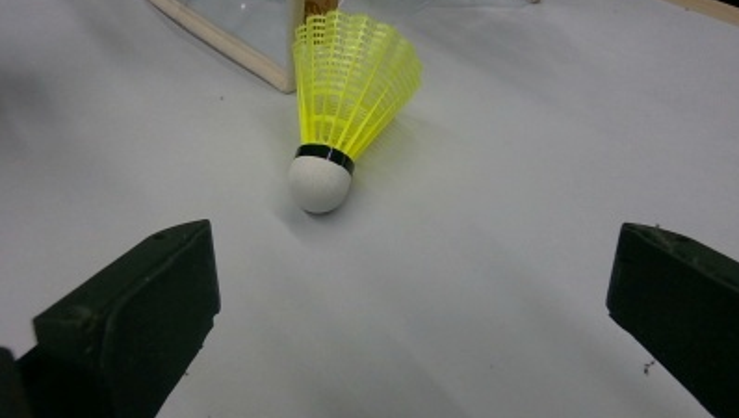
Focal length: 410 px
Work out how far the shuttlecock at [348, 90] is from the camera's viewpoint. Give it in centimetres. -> ~17.2cm
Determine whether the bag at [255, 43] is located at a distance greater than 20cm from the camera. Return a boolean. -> true
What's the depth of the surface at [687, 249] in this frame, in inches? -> ~2.9in
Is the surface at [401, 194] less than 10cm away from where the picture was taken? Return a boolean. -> false
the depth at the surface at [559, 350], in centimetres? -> ~14.4cm
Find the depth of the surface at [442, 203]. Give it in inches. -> ~7.3in
